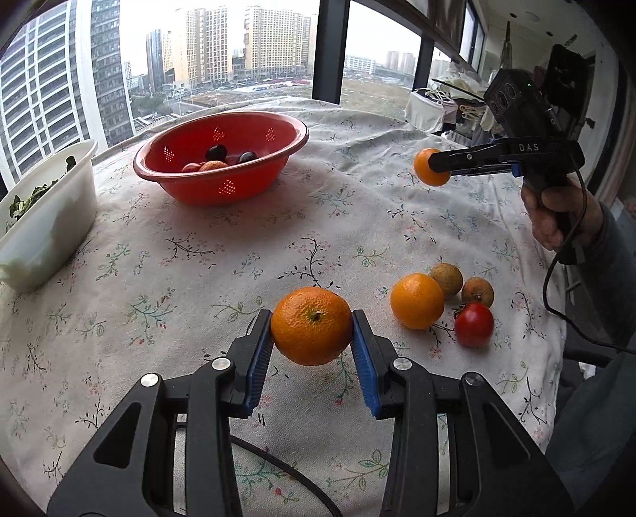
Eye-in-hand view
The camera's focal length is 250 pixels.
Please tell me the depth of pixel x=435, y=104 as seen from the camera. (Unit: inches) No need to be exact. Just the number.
46
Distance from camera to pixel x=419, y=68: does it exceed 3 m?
no
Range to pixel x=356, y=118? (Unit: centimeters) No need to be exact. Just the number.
45
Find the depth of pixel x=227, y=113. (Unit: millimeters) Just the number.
293
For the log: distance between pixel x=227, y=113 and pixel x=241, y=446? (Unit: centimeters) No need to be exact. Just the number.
37
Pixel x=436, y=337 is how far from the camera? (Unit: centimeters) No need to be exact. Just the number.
15
